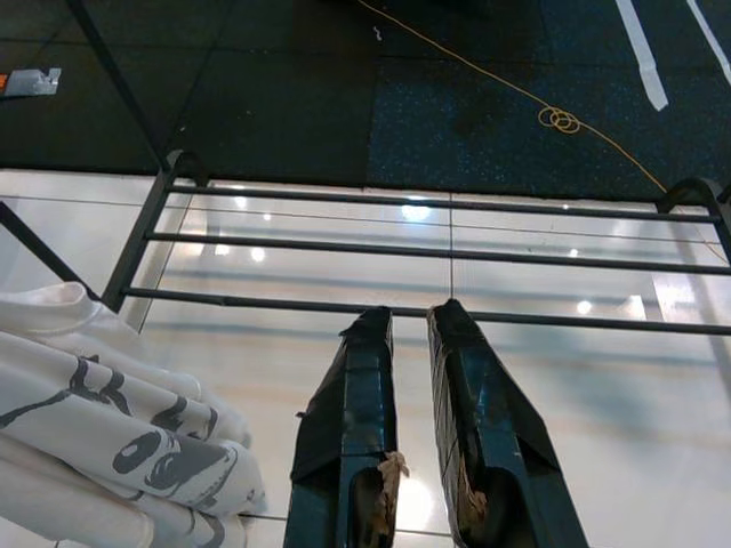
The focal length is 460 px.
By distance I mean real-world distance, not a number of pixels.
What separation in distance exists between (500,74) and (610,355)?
72.8 centimetres

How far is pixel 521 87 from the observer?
3.627 feet

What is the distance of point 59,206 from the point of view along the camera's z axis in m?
0.950

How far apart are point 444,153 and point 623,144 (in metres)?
0.395

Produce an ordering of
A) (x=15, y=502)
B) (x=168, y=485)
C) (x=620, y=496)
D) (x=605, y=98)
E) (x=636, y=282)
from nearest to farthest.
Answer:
(x=15, y=502)
(x=168, y=485)
(x=620, y=496)
(x=636, y=282)
(x=605, y=98)

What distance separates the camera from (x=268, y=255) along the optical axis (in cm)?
88.1

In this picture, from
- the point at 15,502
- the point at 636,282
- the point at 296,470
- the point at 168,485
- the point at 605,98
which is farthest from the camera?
the point at 605,98

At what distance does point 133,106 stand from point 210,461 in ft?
1.846

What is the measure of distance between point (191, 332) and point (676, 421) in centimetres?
80.2

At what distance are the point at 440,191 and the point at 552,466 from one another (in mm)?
908

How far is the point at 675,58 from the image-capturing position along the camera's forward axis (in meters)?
1.158

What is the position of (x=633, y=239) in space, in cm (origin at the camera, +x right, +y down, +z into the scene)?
(52.1, -5.9, 89.3)

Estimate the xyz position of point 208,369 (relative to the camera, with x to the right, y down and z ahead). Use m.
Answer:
(-0.261, 0.165, 0.758)

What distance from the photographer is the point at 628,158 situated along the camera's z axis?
98.5 centimetres

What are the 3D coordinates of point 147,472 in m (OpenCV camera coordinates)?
(-0.198, 0.184, 0.414)

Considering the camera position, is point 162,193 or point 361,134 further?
point 361,134

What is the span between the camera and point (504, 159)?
984 millimetres

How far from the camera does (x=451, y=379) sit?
0.243 feet

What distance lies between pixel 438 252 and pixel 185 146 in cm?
64.2

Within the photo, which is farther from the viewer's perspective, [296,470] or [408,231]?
[408,231]

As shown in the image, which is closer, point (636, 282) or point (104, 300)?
point (104, 300)

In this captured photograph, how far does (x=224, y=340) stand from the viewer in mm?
786

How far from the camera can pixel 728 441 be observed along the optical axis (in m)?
0.694
